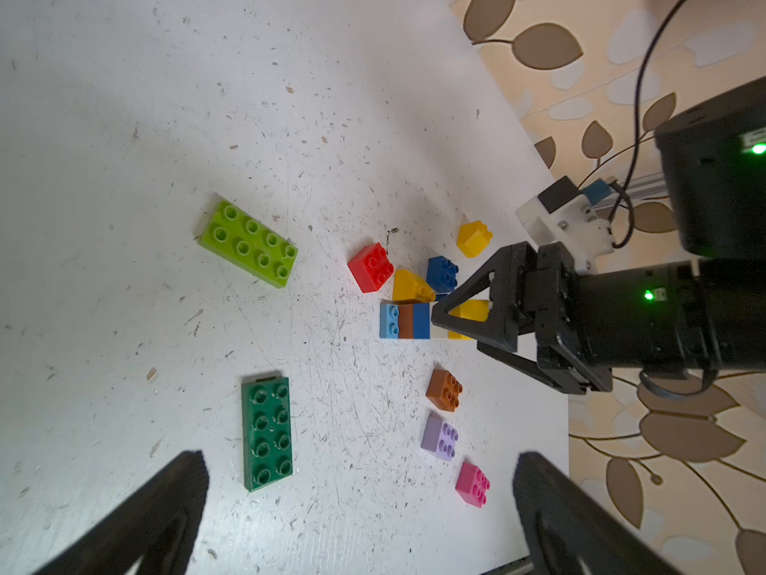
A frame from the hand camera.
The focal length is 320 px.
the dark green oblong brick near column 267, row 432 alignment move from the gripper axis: 6.3 centimetres to the left, then 9.1 centimetres down.
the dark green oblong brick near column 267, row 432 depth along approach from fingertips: 9.0 centimetres.
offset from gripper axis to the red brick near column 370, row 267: 0.9 centimetres to the right, then 2.5 centimetres down.
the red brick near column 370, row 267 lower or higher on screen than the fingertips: Higher.
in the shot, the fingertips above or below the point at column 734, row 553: Above.
